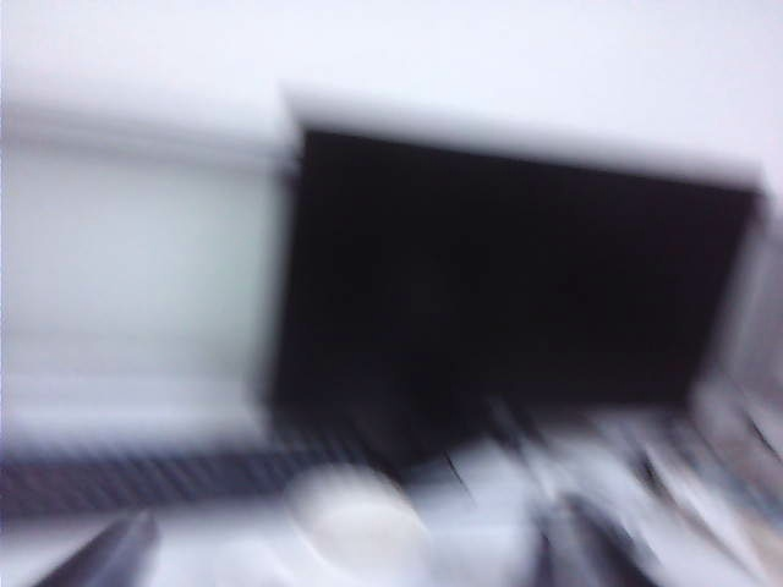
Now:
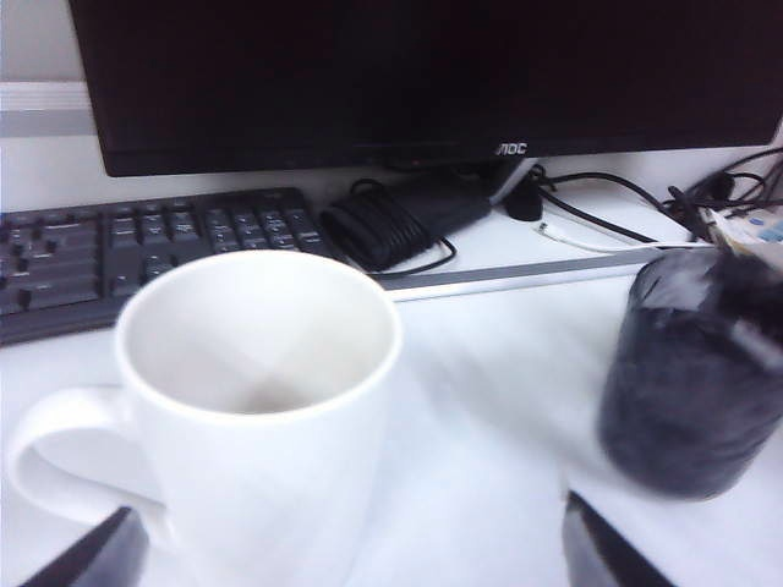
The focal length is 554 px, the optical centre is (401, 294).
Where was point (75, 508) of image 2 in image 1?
out of view
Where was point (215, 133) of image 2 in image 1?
[331, 414]
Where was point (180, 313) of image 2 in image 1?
[330, 529]
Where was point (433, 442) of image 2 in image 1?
out of view
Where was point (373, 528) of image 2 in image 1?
out of view
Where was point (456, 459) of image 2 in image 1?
out of view
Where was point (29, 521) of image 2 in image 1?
out of view
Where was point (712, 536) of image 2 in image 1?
out of view
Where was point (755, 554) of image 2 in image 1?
out of view
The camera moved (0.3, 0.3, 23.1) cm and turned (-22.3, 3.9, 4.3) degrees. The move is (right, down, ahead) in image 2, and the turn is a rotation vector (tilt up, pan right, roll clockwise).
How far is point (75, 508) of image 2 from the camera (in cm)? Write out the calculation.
Same point in image 1: out of view, so can't triangulate
Depth ≈ 18.7 cm
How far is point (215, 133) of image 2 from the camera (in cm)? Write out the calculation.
Same point in image 1: (331, 414)
Lens distortion: small
Corrected for the turn = (331, 414) rotated by (22.3, -3.9, -4.3) degrees = (294, 202)
Shift in x = 294 - 215 = 79 px
Pixels from centre = 294 - 401 = -107 px
Depth = (focal length · move right - pixels from centre · move ahead) / shift = (554 · 0.3 - (-107) · 23.1) / 79 = (166.2 - (-2471.7)) / 79 = 2637.9 / 79 = 33.4 cm
